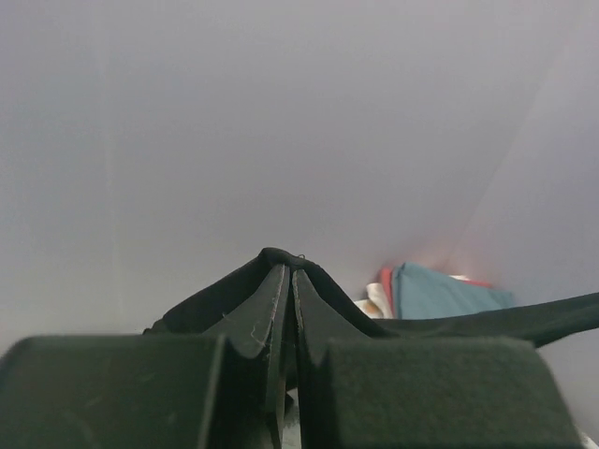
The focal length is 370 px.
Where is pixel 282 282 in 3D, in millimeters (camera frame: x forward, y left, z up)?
(118, 3, -18)

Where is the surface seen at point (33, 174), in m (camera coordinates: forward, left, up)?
(0.485, 0.346, 0.072)

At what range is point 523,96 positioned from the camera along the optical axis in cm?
76.7

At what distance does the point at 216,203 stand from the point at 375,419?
61.5 cm

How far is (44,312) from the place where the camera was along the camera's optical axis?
0.61 m

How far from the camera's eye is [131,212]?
574 mm

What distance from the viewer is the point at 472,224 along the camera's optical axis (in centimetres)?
93.3

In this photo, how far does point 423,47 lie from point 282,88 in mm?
258

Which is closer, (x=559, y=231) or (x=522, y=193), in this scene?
(x=559, y=231)

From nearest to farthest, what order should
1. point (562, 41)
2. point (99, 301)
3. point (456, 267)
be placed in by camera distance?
point (99, 301), point (562, 41), point (456, 267)

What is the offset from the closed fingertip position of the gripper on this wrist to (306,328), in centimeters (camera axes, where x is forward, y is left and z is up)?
(-6.8, -0.5, -0.4)

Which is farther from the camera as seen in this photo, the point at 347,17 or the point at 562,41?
the point at 562,41

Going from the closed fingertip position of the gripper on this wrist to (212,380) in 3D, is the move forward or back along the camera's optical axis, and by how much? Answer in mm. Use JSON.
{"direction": "back", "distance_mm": 118}

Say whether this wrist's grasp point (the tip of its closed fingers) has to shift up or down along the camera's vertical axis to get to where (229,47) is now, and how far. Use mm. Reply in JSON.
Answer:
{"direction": "up", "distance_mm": 264}

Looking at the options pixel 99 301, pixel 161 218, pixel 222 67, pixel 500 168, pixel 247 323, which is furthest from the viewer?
pixel 500 168

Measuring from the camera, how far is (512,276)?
2.777 ft

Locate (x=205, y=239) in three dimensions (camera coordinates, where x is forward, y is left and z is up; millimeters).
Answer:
(658, 155, -21)

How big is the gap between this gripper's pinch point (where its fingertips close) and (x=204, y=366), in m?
0.12

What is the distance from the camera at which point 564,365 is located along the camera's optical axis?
75.1 cm

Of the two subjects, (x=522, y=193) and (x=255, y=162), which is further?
(x=522, y=193)

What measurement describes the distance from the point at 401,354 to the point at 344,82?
0.62 meters

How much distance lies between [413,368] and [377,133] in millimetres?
687

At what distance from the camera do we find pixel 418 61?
622mm

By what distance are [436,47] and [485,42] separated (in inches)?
4.24

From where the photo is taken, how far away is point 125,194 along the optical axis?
1.816 ft

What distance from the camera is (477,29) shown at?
2.063ft

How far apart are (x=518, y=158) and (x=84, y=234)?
0.88 meters
